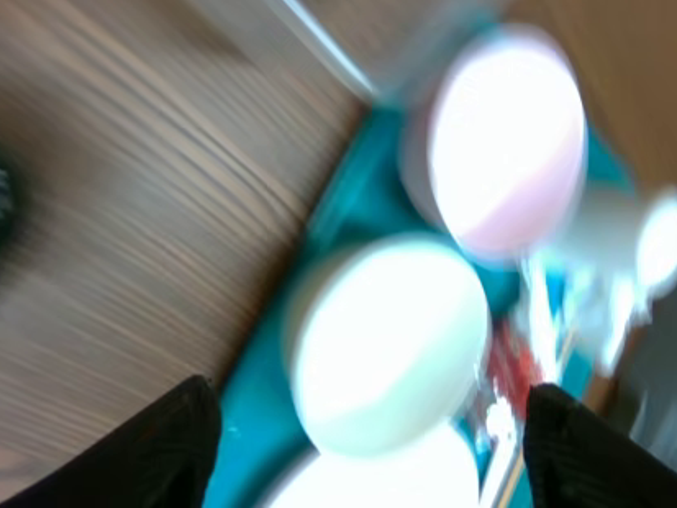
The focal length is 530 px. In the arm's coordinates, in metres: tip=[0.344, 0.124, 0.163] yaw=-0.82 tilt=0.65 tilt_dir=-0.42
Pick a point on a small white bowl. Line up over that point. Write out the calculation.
Small white bowl: pixel (389, 313)
Where the gripper would land: (145, 218)
Gap right in the picture: about 0.125 m
Gap up in the picture: about -0.070 m
Picture right, in the arm's axes = (cos(yaw), sin(yaw)) = (cos(-0.82), sin(-0.82)) = (0.682, -0.731)
Picture up, in the arm's axes = (-sin(yaw), cos(yaw)) = (0.731, 0.682)
Move = gap right * picture right + gap up * picture up = 0.125 * (0.682, -0.731) + (-0.070) * (0.731, 0.682) = (0.034, -0.139) m
New position = tip + move = (0.344, 0.124) + (0.034, -0.139) = (0.378, -0.015) m
Length of the move = sqrt(0.034^2 + (-0.139)^2) = 0.143 m
Lined up before the move (within 0.02 m)? 0.143 >= 0.02, so no
